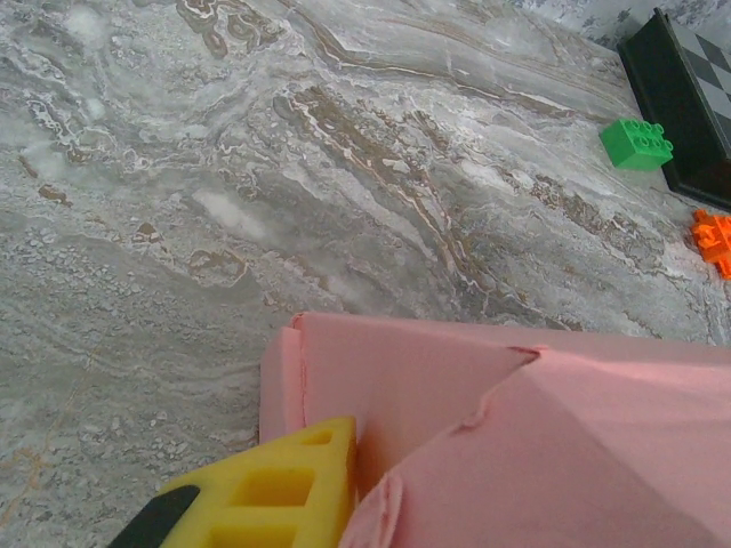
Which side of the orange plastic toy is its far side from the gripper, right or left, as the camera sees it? right
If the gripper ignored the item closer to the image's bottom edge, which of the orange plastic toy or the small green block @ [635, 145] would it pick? the small green block
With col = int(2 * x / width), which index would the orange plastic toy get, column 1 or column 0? column 1
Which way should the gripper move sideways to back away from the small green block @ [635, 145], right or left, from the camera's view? left
